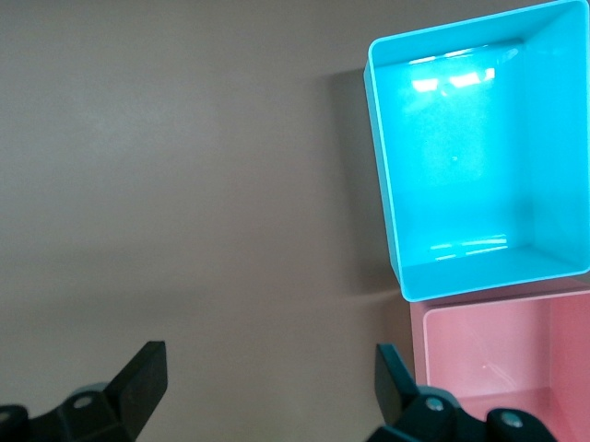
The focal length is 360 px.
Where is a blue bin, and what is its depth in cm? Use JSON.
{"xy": [477, 100], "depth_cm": 49.9}
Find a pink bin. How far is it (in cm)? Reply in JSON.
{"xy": [509, 347], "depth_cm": 57.3}
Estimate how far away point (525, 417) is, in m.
0.10
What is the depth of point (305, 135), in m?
0.51
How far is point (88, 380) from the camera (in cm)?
59.6
